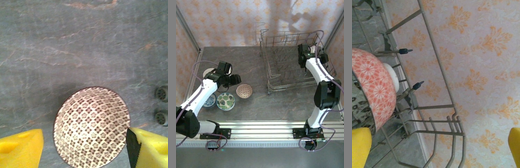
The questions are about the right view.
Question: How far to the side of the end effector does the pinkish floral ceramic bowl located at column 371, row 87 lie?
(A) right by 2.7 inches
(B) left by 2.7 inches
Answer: (B) left by 2.7 inches

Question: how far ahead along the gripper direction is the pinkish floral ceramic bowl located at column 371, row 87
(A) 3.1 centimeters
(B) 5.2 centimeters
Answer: (B) 5.2 centimeters

